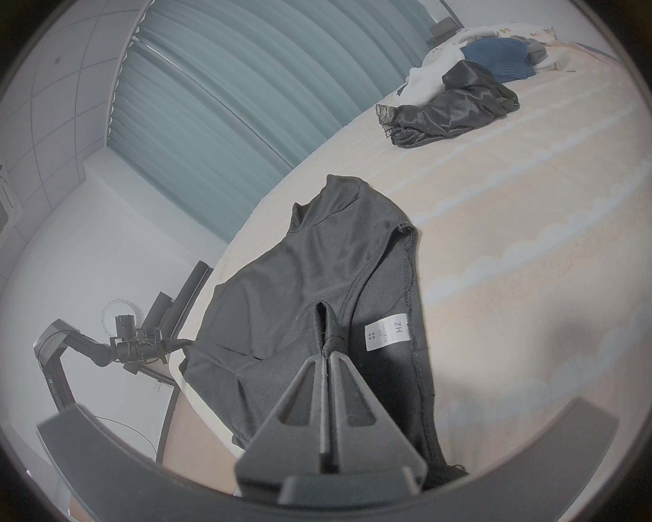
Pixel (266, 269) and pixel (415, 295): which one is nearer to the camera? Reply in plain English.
Pixel (415, 295) is nearer the lens.
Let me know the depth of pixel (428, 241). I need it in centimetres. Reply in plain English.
14.0 centimeters or so.
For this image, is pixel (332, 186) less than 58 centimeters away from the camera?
Yes
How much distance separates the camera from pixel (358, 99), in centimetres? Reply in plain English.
The camera is 111.5 centimeters from pixel (358, 99).
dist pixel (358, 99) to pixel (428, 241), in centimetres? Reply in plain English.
Roughly 159.3 centimeters.
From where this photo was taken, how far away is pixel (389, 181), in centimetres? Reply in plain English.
About 23.5 centimeters.
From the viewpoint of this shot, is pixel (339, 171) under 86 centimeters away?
Yes
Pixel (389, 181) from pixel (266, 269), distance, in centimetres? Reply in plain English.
It comes to 26.1 centimeters.
